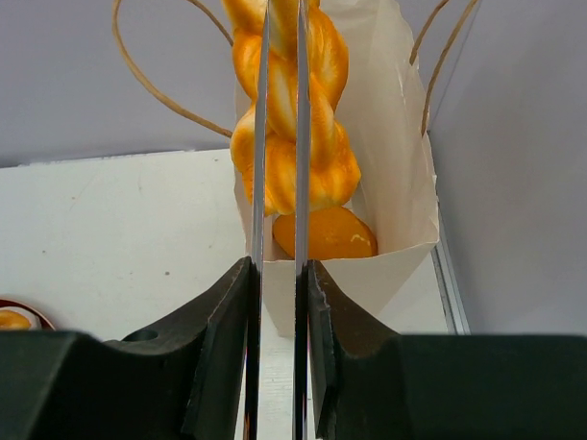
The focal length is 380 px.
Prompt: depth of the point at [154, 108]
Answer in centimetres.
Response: 57.0

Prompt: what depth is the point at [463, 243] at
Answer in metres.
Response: 0.545

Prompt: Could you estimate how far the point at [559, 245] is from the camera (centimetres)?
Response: 35.1

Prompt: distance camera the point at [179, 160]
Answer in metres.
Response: 0.648

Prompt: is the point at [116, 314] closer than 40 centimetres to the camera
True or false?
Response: False

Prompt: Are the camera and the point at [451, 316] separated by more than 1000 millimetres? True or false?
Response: False

